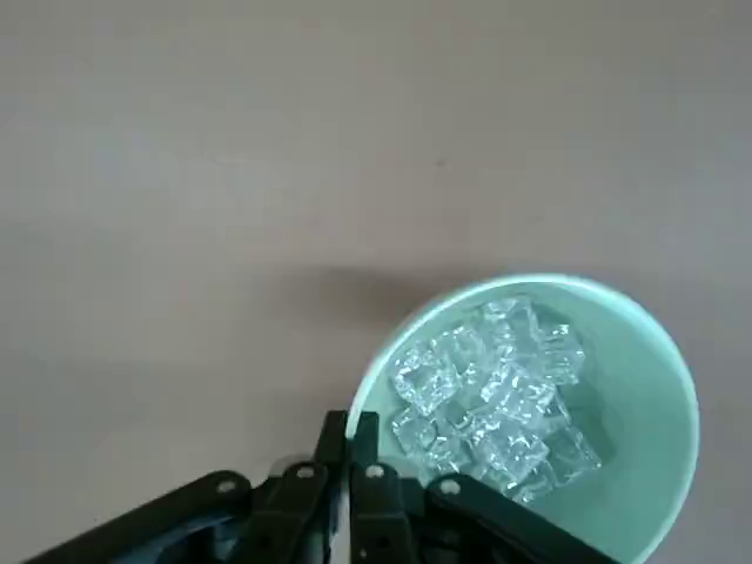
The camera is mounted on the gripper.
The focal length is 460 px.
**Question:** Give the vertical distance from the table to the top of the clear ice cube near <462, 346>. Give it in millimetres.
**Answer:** It reaches 63 mm.

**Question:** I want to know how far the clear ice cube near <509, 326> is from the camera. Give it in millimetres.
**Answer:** Depth: 177 mm.

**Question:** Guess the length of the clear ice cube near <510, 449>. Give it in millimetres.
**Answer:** That's around 27 mm.

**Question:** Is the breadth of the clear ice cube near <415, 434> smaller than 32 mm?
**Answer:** Yep

